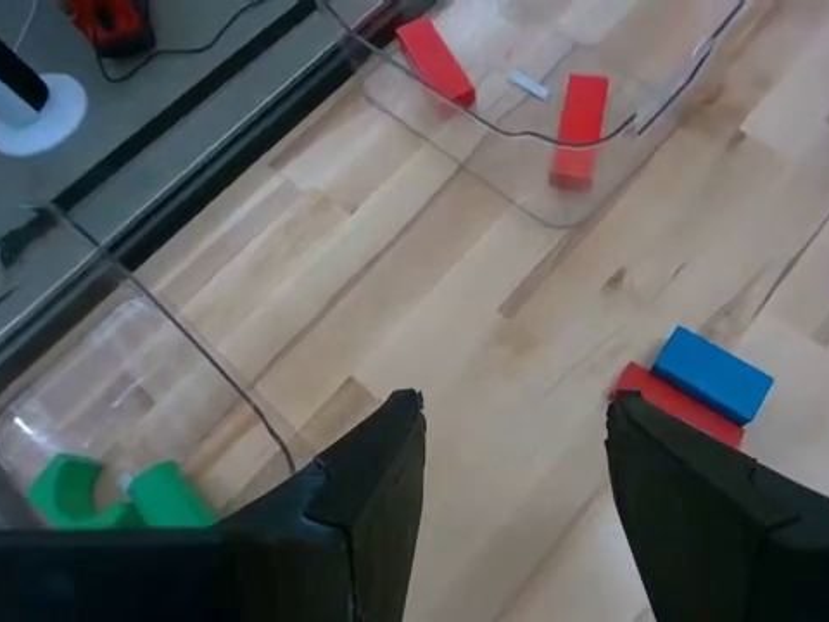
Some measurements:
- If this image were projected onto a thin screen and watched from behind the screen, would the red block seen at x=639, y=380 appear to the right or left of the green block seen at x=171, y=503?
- Left
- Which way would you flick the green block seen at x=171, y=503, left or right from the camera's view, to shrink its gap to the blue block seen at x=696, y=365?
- Right
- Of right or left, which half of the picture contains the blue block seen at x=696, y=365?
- Right
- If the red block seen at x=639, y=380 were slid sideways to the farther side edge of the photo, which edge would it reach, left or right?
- Left
